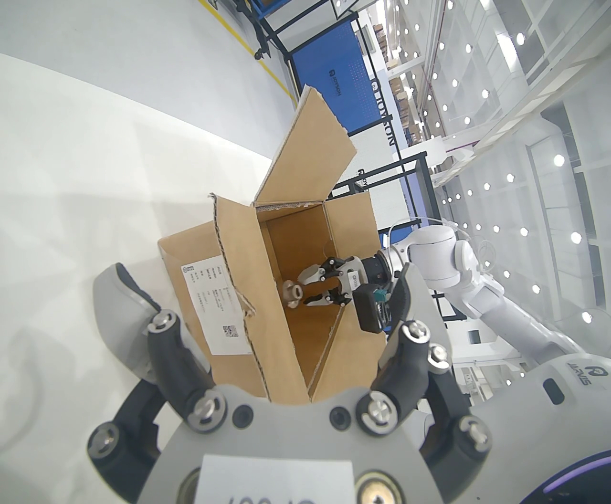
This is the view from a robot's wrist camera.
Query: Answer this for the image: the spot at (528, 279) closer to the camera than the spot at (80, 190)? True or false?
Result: False.
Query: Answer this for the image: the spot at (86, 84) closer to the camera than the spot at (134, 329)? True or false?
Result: False.
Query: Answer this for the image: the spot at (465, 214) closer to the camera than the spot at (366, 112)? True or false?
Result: False.
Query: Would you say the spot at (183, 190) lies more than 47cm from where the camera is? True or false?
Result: False.
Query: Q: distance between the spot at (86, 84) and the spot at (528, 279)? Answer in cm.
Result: ~650.1cm
